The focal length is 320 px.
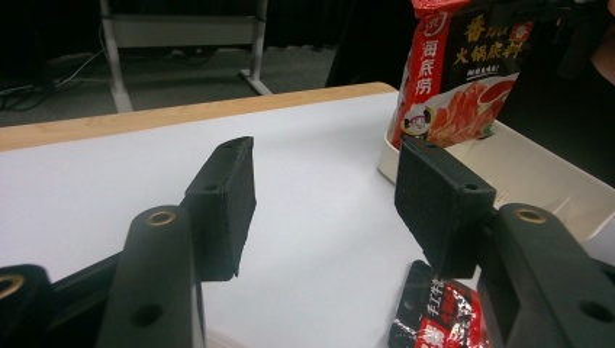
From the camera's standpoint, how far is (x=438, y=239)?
0.084m

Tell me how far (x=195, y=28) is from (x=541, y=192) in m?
1.710

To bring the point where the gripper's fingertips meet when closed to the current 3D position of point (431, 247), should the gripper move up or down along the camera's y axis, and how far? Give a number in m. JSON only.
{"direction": "down", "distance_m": 0.025}

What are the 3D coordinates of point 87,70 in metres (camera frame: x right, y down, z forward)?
(-1.218, -0.578, 1.731)

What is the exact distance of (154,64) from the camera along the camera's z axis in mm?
1938

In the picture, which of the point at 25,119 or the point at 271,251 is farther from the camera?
the point at 25,119

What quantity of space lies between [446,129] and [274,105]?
0.909ft

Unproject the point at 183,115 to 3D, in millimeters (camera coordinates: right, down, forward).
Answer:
(-182, -87, 463)

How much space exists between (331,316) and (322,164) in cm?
20.5

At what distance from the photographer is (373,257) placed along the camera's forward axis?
0.322 metres

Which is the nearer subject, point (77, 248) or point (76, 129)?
point (77, 248)

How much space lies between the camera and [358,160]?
446mm

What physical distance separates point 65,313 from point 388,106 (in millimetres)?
601

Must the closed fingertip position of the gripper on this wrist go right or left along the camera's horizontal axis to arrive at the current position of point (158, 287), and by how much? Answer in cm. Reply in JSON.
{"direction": "left", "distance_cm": 3.0}

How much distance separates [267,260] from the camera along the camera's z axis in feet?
0.965

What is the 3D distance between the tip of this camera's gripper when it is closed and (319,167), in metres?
0.309

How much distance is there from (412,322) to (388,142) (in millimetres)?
211

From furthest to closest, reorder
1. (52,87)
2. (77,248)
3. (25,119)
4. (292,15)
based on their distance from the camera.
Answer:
(292,15) → (52,87) → (25,119) → (77,248)

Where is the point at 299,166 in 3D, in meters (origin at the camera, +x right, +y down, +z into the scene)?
(-0.010, -0.011, 0.409)

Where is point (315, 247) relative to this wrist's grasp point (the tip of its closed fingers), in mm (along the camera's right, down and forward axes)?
(3, 78, 209)

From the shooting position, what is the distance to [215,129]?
1.413 ft

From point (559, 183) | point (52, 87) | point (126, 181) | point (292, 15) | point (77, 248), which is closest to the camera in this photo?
point (77, 248)

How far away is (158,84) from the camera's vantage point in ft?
5.796

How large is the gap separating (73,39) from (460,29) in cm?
210.4

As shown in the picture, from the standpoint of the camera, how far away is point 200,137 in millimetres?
411

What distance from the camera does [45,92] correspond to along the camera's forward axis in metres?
1.508

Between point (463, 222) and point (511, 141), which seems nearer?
point (463, 222)
